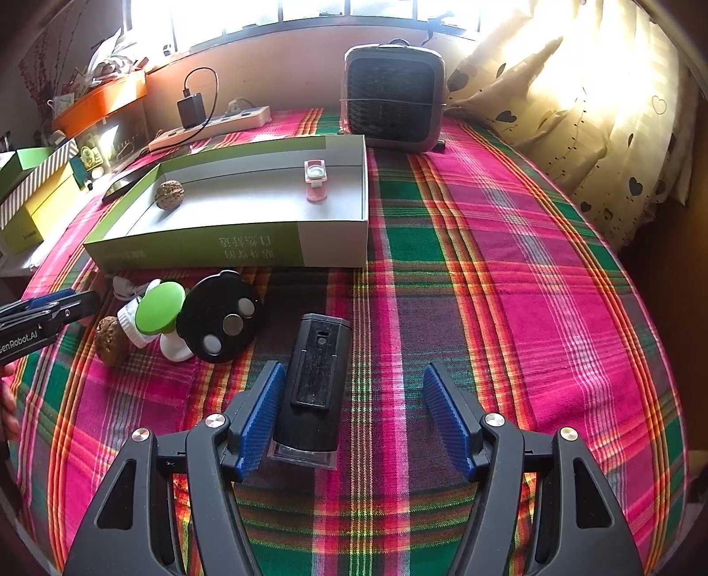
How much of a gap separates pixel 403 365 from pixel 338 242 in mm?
74

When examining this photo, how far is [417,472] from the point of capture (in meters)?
0.10

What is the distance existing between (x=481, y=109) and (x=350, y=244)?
1.601ft

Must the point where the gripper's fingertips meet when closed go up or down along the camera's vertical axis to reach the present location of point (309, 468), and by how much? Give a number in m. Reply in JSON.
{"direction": "down", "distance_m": 0.035}

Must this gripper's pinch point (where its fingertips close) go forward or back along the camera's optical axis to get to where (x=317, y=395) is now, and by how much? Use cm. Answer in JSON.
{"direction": "back", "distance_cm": 3.2}

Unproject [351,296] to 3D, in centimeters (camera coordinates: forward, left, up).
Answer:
(15.4, 0.0, 0.1)

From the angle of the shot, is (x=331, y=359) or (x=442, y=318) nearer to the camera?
(x=331, y=359)

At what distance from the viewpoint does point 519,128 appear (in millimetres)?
409

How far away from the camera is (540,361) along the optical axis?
124mm

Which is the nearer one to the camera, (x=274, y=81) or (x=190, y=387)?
(x=190, y=387)

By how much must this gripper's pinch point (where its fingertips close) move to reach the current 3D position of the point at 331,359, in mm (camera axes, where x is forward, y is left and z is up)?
(-21, 9, 11)

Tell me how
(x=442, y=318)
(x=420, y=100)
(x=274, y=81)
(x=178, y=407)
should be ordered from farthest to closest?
(x=274, y=81) > (x=420, y=100) > (x=442, y=318) > (x=178, y=407)

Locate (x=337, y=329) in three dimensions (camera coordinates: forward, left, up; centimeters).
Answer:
(11.8, 0.6, -1.4)

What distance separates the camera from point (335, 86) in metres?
0.45

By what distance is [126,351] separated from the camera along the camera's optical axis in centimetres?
11.8

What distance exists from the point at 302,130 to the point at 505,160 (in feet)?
0.99

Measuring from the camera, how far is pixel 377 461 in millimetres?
99

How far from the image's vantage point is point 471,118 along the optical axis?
0.43 meters

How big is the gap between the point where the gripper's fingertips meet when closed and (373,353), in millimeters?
13

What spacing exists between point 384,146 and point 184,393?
30.5cm

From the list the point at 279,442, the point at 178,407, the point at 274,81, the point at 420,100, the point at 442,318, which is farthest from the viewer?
the point at 274,81

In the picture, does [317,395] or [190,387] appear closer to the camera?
[317,395]

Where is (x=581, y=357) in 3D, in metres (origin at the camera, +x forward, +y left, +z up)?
(0.122, -0.143, -0.038)

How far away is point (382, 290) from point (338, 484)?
0.342 ft

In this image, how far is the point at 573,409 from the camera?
0.10 m

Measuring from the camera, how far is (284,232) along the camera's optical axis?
14.2cm

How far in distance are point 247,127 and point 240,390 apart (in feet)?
1.47
